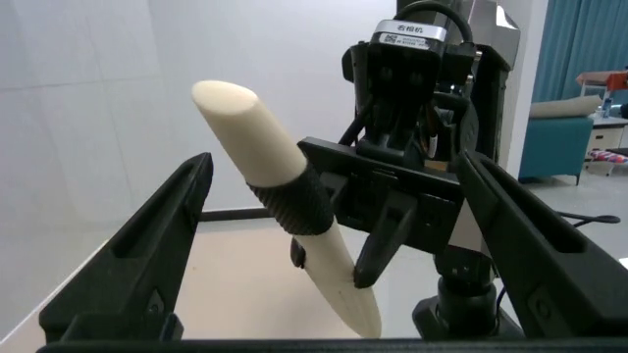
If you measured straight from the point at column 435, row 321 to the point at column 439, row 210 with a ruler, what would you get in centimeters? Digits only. 39.8
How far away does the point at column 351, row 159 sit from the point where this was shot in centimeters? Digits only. 21.9
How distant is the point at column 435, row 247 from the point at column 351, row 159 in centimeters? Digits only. 8.1
